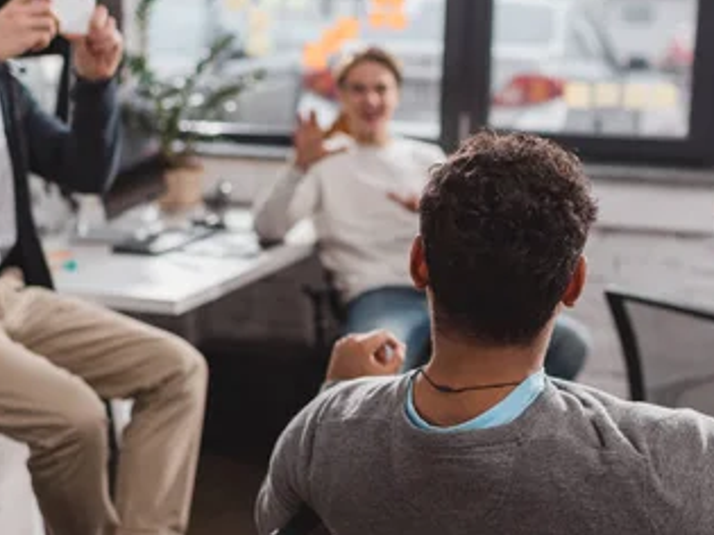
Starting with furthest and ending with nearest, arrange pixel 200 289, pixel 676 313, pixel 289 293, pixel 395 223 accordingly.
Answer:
pixel 289 293 > pixel 395 223 > pixel 200 289 > pixel 676 313

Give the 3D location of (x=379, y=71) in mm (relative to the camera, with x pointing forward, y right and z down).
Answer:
(3453, 57, -488)

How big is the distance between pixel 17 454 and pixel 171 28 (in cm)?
214

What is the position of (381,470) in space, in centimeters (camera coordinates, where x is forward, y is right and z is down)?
(129, 2, 19)

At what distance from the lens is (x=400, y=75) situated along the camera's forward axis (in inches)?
137

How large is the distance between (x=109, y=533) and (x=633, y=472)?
140cm

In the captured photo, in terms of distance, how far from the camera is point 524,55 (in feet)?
13.2

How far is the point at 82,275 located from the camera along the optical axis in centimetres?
301

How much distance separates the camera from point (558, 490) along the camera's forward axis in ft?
3.98

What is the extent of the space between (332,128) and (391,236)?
329 mm

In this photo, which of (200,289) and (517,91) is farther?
(517,91)

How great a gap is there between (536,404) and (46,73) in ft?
7.60

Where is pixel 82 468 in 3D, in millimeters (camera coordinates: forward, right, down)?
(2341, -463, 339)

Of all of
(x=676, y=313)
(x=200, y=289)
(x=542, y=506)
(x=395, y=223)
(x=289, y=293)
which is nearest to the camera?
(x=542, y=506)

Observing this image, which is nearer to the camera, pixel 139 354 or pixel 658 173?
pixel 139 354

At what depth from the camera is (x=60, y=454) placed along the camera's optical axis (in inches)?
91.4

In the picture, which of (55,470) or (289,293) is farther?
(289,293)

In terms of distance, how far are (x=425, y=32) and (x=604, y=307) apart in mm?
958

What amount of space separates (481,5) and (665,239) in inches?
33.5

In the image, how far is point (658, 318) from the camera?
2.26m

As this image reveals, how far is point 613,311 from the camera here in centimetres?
232

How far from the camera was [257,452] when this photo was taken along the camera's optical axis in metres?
3.89

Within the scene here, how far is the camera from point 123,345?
258cm
